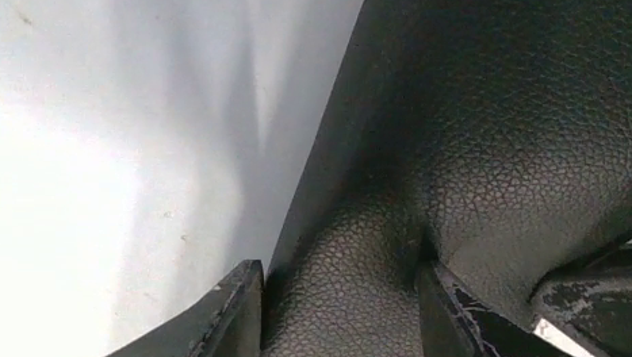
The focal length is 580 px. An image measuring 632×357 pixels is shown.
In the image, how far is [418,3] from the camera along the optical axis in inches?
4.95

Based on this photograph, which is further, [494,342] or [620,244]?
[620,244]

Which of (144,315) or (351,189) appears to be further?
(144,315)

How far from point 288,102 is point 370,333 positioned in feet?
0.215

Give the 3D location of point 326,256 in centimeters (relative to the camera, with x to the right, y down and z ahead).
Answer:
(0.3, 1.9, 14.5)

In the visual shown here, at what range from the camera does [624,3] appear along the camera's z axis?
0.132 metres

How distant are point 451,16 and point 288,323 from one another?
0.282ft

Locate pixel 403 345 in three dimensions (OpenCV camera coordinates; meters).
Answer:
(0.025, 0.047, 0.160)

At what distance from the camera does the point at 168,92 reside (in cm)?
14.9

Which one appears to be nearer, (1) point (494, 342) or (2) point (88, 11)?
(1) point (494, 342)

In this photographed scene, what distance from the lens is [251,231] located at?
0.549ft

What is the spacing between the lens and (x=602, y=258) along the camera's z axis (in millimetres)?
162

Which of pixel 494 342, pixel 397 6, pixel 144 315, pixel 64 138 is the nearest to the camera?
pixel 494 342

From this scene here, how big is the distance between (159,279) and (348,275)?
5.8cm

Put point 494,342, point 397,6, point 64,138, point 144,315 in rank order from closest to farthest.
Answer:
1. point 494,342
2. point 397,6
3. point 64,138
4. point 144,315

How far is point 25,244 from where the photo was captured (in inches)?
6.35

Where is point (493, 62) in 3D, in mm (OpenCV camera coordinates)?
(41, -26, 132)

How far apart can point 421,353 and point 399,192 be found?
0.053 meters

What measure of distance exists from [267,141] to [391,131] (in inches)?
1.48

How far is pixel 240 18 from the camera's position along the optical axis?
144mm

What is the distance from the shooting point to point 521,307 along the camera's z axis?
167 millimetres

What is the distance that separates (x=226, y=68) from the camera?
0.148m
